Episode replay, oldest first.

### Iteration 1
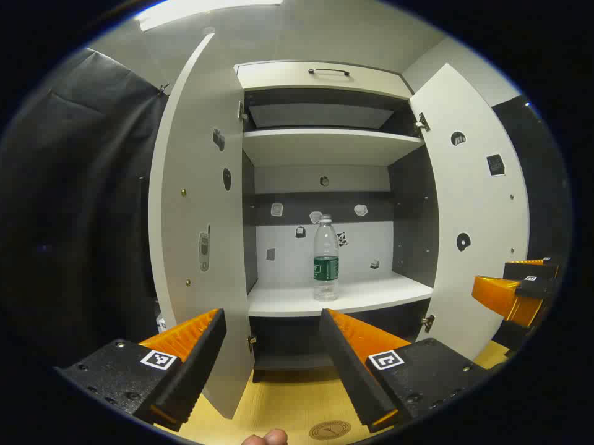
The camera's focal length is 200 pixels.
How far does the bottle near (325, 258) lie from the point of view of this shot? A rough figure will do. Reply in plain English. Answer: Around 44 centimeters.
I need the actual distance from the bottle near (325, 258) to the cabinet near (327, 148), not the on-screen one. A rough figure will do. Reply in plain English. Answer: Just about 34 centimeters.
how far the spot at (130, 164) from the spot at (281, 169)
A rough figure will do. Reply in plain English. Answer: roughly 57 centimeters
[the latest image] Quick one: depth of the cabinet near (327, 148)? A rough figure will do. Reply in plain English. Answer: Roughly 52 centimeters.
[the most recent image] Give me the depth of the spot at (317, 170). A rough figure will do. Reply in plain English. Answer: Maybe 66 centimeters.

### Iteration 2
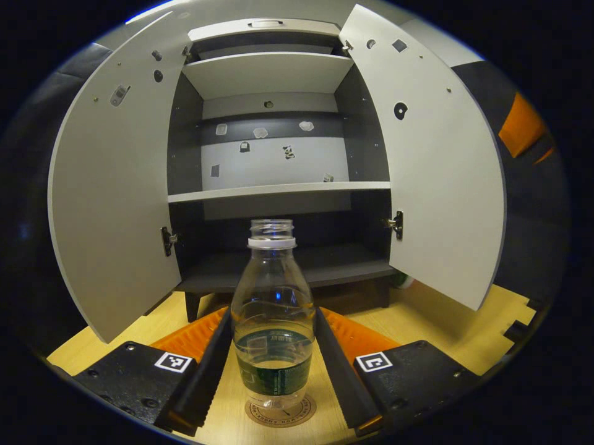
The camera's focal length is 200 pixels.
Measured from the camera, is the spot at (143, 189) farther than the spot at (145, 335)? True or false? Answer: False

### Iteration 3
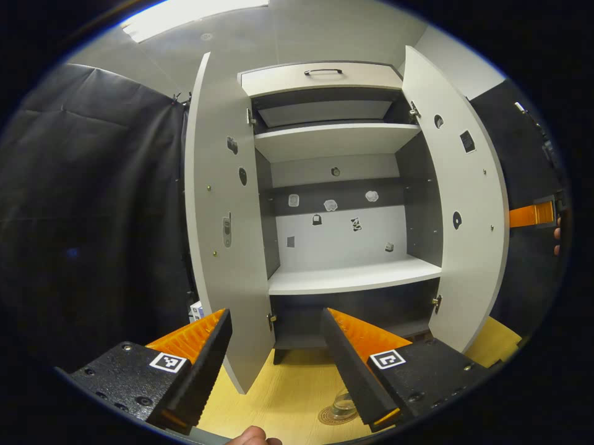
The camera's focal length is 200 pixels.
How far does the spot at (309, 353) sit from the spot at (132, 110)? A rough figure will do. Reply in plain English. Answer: I'd say 128 centimeters.
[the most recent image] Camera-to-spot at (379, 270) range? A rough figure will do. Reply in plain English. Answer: Around 54 centimeters.
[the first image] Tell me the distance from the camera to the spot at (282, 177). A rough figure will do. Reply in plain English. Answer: 65 centimeters, roughly.
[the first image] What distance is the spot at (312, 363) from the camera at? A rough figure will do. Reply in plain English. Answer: About 39 centimeters.
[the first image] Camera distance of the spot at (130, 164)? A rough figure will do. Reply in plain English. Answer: It's 51 centimeters away.
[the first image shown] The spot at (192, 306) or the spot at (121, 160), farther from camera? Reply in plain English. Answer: The spot at (121, 160) sits farther back.
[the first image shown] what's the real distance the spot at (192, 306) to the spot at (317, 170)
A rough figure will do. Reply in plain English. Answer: My estimate is 61 centimeters.
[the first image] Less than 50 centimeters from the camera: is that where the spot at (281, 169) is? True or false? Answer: False
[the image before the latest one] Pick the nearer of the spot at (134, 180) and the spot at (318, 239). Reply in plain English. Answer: Closer: the spot at (134, 180)
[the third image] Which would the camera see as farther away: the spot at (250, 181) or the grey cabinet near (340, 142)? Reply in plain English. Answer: The grey cabinet near (340, 142) is further away.
